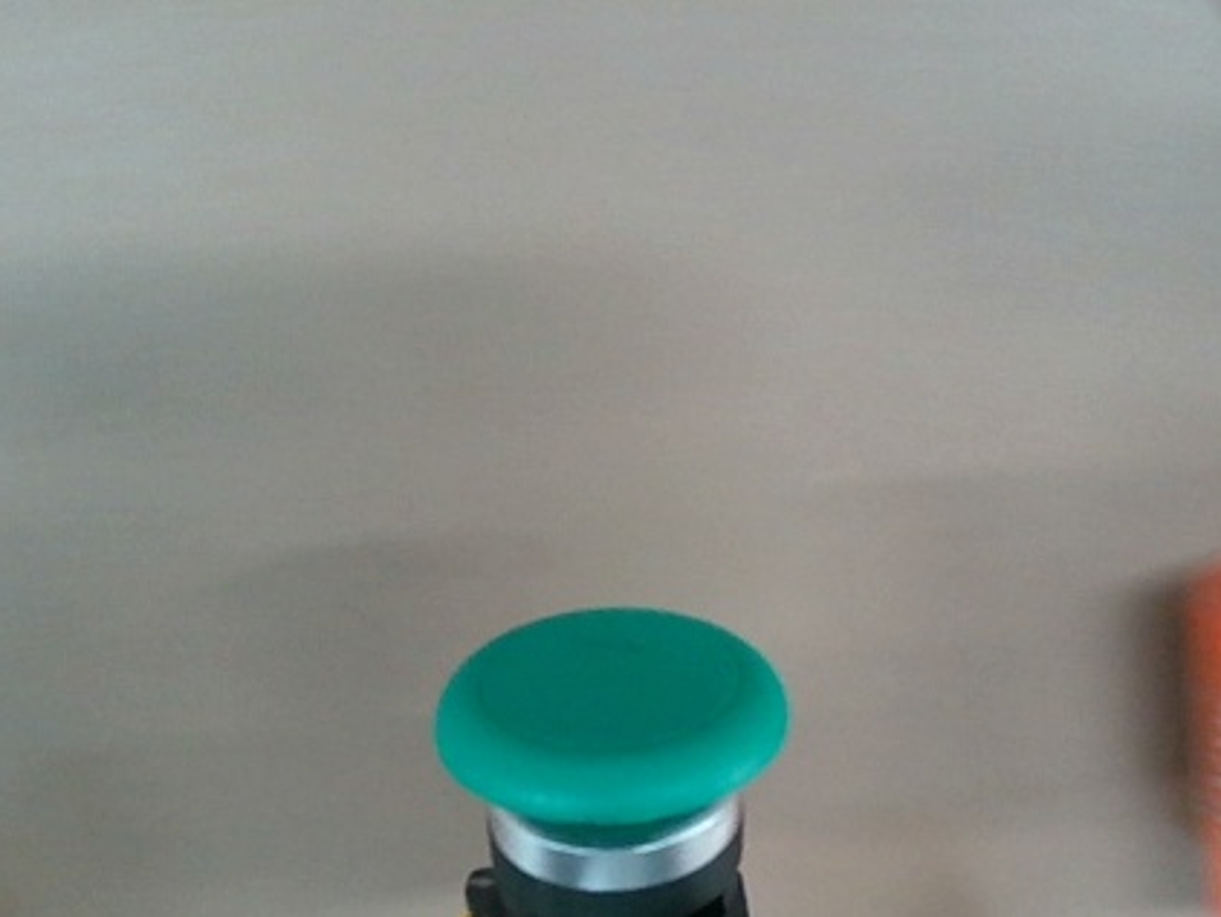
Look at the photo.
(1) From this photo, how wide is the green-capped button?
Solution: 3.9 centimetres
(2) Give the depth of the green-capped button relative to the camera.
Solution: 12.2 centimetres
